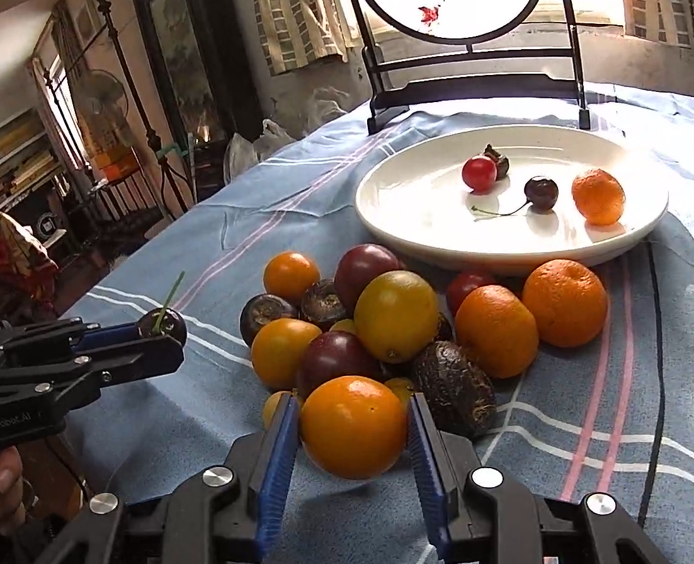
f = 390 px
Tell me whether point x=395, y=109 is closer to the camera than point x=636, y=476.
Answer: No.
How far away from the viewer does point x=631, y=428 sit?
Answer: Roughly 12.3cm.
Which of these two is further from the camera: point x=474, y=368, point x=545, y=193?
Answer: Point x=545, y=193.
